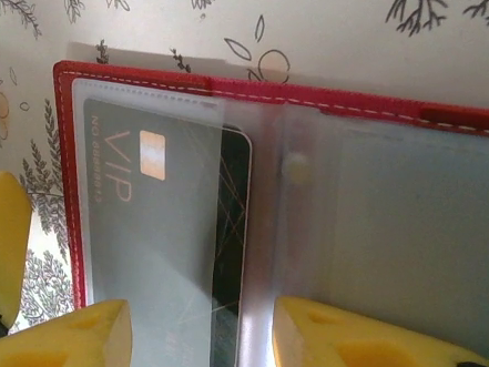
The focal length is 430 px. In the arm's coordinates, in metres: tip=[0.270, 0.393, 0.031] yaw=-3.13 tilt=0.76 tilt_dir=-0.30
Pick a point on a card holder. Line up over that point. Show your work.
Card holder: at (395, 213)
Where the gripper would land: (237, 293)
Offset right in the image ≈ 0.033 m
Offset up in the image ≈ 0.029 m
Image right, in the arm's axes = (cos(yaw), sin(yaw)) = (cos(-3.13), sin(-3.13)) = (-1.000, -0.012)
Image up, in the arm's axes = (-sin(yaw), cos(yaw)) = (0.012, -1.000)
Move = offset right × image right + offset up × image up = 0.033 × (-1.000, -0.012) + 0.029 × (0.012, -1.000) = (-0.033, -0.029) m
Target = tip + move = (0.270, 0.393) + (-0.033, -0.029) = (0.237, 0.364) m
Distance to move = √((-0.033)² + (-0.029)²) = 0.044 m
Lined up before the move (within 0.02 m)? 0.044 ≥ 0.02, so no
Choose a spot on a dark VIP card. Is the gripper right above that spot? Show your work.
Dark VIP card: at (167, 177)
Where the gripper would land: (237, 293)
Offset right in the image ≈ -0.021 m
Offset up in the image ≈ 0.026 m
Image right, in the arm's axes = (cos(yaw), sin(yaw)) = (cos(-3.13), sin(-3.13)) = (-1.000, -0.012)
Image up, in the arm's axes = (-sin(yaw), cos(yaw)) = (0.012, -1.000)
Move = offset right × image right + offset up × image up = -0.021 × (-1.000, -0.012) + 0.026 × (0.012, -1.000) = (0.021, -0.026) m
Target = tip + move = (0.270, 0.393) + (0.021, -0.026) = (0.291, 0.367) m
Distance to move = √(0.021² + (-0.026)²) = 0.033 m
Lined up (within 0.02 m)? 0.033 ≥ 0.02, so no
